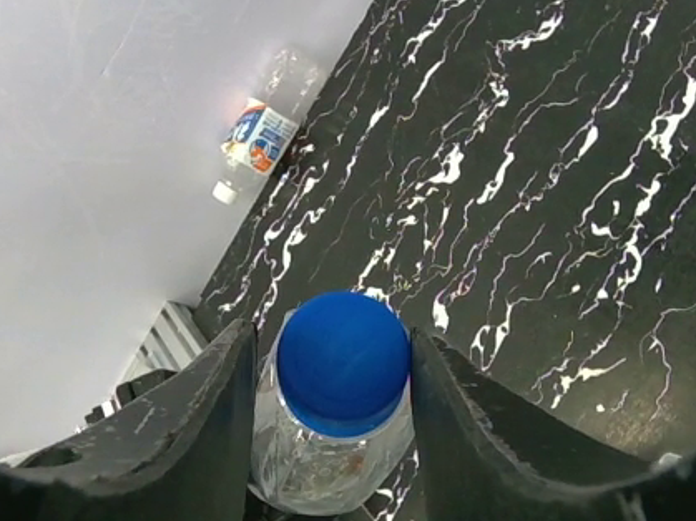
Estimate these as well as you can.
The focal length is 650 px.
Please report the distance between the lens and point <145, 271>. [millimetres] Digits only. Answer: 817
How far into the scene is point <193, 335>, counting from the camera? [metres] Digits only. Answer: 0.805
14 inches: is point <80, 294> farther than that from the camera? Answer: Yes
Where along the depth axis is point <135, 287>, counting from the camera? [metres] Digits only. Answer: 0.823
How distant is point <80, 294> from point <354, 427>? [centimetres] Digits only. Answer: 72.5
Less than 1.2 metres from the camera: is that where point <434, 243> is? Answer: Yes
